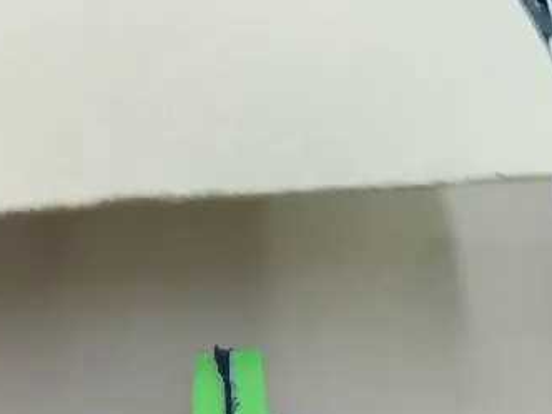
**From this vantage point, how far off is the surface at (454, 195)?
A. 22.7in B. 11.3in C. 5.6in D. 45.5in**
B. 11.3in

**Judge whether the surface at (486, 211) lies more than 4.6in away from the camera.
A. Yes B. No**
A. Yes

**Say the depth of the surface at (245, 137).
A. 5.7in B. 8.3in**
A. 5.7in

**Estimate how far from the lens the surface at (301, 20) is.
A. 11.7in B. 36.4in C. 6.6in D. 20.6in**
C. 6.6in

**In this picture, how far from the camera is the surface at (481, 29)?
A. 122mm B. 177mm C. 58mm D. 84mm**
B. 177mm

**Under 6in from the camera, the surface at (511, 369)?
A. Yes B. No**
B. No

